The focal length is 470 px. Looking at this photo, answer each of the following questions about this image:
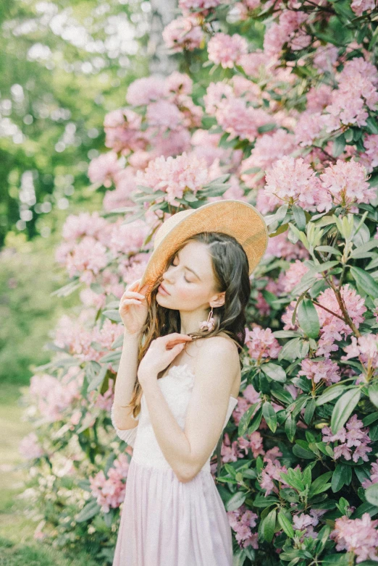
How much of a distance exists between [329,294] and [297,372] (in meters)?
0.35

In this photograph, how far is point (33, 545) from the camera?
2.59 metres

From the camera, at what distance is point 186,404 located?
4.93 ft

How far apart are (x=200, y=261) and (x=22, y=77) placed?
23.9 ft

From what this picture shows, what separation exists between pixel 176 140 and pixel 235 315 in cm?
231

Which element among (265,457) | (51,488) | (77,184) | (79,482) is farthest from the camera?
(77,184)

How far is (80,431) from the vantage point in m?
2.47

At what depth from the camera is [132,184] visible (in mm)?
3498

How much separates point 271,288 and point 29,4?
233 inches

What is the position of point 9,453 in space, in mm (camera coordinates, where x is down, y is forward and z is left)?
(1546, 4254, 1625)

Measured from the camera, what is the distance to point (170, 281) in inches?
60.6

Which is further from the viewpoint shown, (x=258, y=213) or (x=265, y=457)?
(x=265, y=457)

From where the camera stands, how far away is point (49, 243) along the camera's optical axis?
282 inches

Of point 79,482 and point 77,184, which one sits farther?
point 77,184

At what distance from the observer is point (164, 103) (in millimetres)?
3281

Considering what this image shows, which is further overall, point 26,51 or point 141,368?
point 26,51

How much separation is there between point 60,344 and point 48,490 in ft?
4.15

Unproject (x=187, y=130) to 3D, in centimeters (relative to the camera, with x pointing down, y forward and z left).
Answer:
(-120, 370, 1)

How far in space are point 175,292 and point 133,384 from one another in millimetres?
392

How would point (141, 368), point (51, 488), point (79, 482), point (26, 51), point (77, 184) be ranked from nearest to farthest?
point (141, 368), point (79, 482), point (51, 488), point (26, 51), point (77, 184)

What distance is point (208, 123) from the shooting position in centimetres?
305

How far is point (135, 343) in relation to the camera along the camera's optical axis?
66.0 inches

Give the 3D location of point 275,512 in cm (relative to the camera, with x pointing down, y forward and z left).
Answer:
(82, 169, -31)
